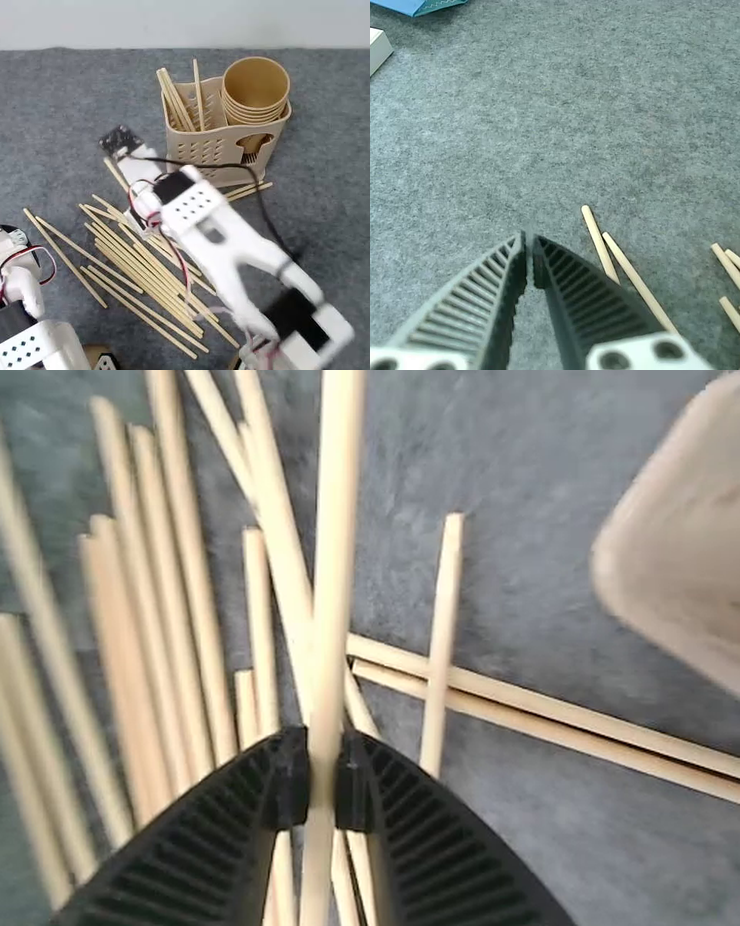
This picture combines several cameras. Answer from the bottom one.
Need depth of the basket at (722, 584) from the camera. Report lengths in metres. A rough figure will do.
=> around 0.12 metres
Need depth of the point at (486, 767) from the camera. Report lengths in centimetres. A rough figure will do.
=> around 19 centimetres
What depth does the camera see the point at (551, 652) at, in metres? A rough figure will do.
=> around 0.18 metres
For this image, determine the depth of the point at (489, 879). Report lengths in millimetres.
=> around 92 millimetres
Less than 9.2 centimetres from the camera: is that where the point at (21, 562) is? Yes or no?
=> no
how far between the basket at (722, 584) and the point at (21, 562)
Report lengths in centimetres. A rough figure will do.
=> around 17 centimetres
